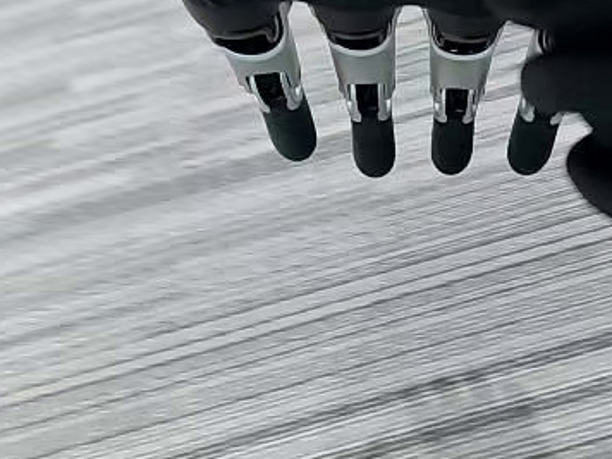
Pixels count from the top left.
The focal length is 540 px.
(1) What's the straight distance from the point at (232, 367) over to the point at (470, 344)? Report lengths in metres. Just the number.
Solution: 0.186
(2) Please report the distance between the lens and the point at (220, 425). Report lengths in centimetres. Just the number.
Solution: 40.0
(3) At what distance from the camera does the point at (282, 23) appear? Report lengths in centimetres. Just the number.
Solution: 12.7
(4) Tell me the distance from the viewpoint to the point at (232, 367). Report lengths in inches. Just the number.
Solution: 17.0
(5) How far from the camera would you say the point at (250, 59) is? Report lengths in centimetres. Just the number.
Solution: 13.3
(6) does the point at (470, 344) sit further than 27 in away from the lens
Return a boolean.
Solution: False
